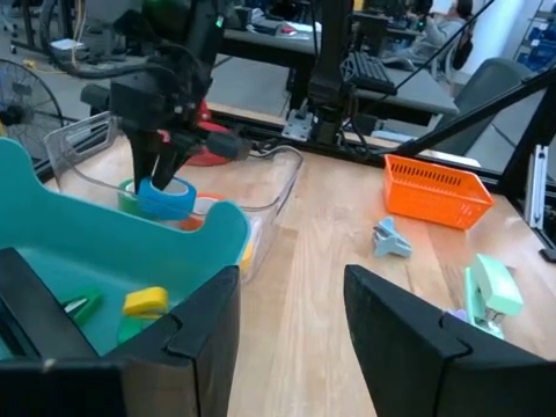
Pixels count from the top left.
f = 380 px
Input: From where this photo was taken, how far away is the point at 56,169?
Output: roughly 38.3 cm
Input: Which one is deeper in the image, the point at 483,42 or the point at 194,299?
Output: the point at 483,42
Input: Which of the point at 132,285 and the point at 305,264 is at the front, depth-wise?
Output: the point at 132,285
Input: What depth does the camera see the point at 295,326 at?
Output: roughly 36.3 cm
